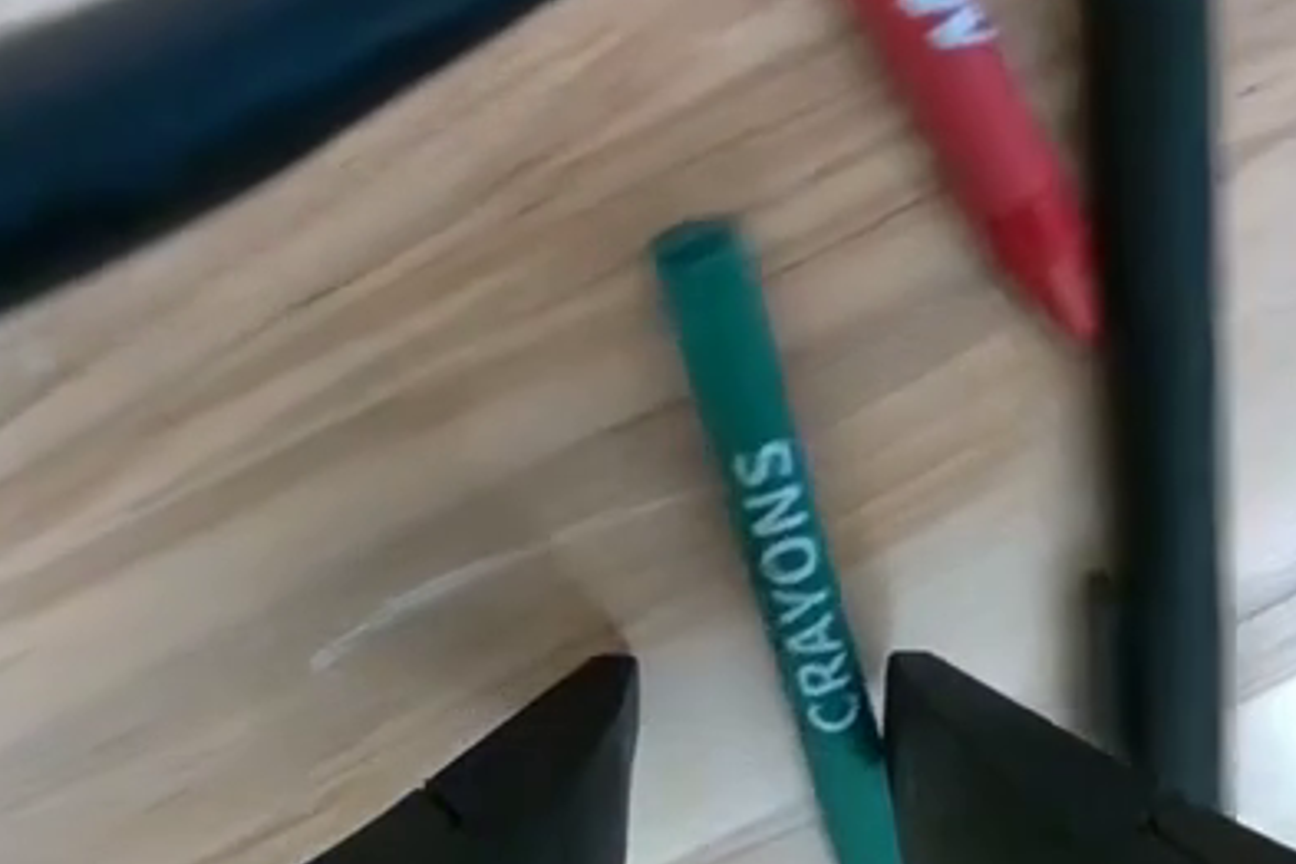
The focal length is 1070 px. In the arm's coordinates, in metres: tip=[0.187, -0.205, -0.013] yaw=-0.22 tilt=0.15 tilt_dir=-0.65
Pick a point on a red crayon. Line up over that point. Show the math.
Red crayon: at (954, 100)
Spot straight below the gripper: (762, 707)
Offset right in the picture ~ 0.013 m
Offset up in the picture ~ 0.058 m
Picture right, in the arm's axes = (cos(yaw), sin(yaw)) = (cos(-0.22), sin(-0.22)) = (0.976, -0.218)
Picture up, in the arm's axes = (-sin(yaw), cos(yaw)) = (0.218, 0.976)
Move = offset right * picture right + offset up * picture up = 0.013 * (0.976, -0.218) + 0.058 * (0.218, 0.976) = (0.025, 0.054) m
New position = tip + move = (0.187, -0.205) + (0.025, 0.054) = (0.212, -0.151) m
Length of the move = sqrt(0.025**2 + 0.054**2) = 0.060 m
Lined up before moving (within 0.02 m)? 0.060 >= 0.02, so no
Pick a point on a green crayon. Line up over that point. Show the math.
Green crayon: at (776, 562)
Spot straight below the gripper: (762, 707)
Offset right in the picture ~ 0.000 m
Offset up in the picture ~ 0.019 m
Picture right, in the arm's axes = (cos(yaw), sin(yaw)) = (cos(-0.22), sin(-0.22)) = (0.976, -0.218)
Picture up, in the arm's axes = (-sin(yaw), cos(yaw)) = (0.218, 0.976)
Move = offset right * picture right + offset up * picture up = 0.000 * (0.976, -0.218) + 0.019 * (0.218, 0.976) = (0.004, 0.019) m
New position = tip + move = (0.187, -0.205) + (0.004, 0.019) = (0.191, -0.186) m
Length of the move = sqrt(0.004**2 + 0.019**2) = 0.019 m
Lined up before moving (within 0.02 m)? 0.019 < 0.02, so yes
